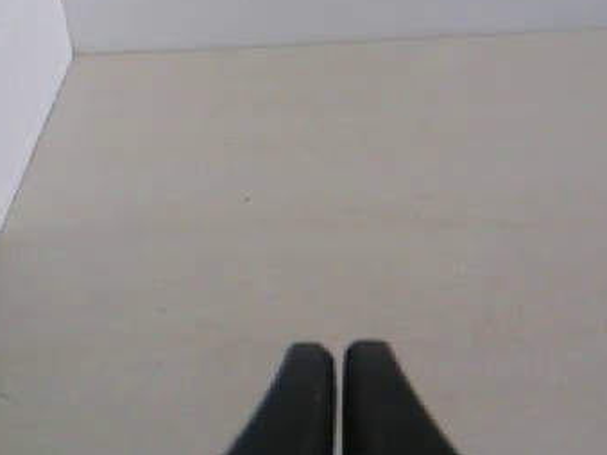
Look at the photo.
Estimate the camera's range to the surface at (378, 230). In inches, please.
18.8
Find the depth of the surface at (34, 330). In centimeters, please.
42.2
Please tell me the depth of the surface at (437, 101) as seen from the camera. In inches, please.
23.7
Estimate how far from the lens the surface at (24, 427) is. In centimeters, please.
37.3
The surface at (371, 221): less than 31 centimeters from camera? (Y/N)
N
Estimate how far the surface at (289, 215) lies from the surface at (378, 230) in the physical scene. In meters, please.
0.051
